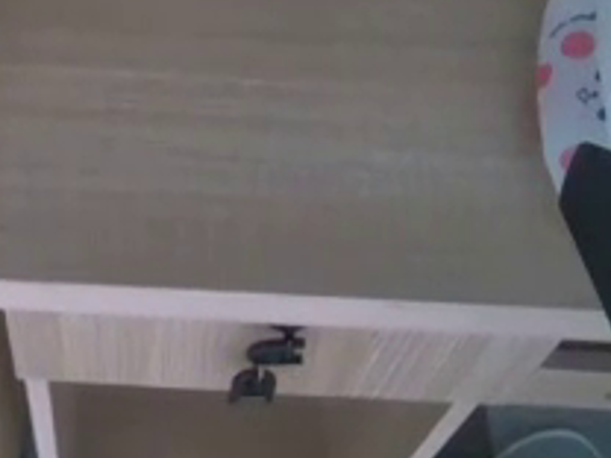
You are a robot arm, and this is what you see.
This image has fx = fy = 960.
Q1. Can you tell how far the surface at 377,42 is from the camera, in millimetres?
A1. 562

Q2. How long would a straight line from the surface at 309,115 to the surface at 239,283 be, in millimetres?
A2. 111

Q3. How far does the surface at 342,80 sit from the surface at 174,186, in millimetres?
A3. 117

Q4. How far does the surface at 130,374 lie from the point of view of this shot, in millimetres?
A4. 562

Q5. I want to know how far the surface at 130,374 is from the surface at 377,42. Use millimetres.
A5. 234

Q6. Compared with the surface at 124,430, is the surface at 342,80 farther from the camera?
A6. No.

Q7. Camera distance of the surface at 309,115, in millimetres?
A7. 524

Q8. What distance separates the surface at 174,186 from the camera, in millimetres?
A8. 482

